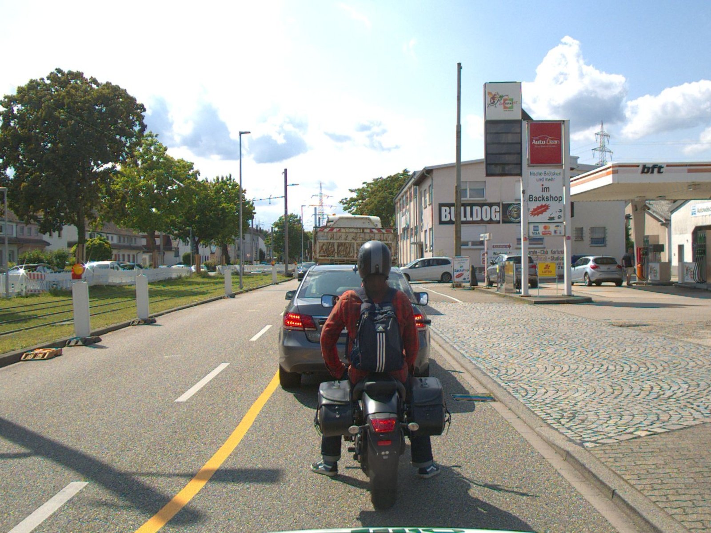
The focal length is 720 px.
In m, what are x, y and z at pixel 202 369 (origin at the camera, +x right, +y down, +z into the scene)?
(-2.18, 1.40, 10.34)

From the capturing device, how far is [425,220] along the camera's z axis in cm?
5514

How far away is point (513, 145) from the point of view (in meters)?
25.5

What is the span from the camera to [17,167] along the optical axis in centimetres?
4286

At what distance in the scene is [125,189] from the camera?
53917 millimetres

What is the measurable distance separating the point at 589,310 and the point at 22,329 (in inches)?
587

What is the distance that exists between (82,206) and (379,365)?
40.8 meters

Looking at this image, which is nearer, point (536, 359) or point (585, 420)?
point (585, 420)

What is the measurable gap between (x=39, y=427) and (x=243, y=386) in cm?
266

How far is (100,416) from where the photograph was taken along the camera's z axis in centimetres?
731

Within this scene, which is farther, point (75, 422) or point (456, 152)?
point (456, 152)

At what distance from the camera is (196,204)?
62.7 m

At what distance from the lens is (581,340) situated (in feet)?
42.3

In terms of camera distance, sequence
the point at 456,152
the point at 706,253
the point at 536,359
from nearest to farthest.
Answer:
the point at 536,359
the point at 706,253
the point at 456,152

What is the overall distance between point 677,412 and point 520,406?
1572 millimetres

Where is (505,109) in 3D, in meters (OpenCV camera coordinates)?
(5.35, -5.32, 25.35)

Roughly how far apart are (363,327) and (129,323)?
14.7m

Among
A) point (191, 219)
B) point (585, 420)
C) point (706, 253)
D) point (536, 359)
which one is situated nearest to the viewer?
point (585, 420)

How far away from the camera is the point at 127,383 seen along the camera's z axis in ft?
30.5

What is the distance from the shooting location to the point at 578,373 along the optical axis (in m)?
9.42

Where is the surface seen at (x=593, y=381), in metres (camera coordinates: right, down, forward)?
(2.94, 1.35, 8.80)

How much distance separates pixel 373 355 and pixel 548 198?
73.0 feet

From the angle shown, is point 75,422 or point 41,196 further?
point 41,196
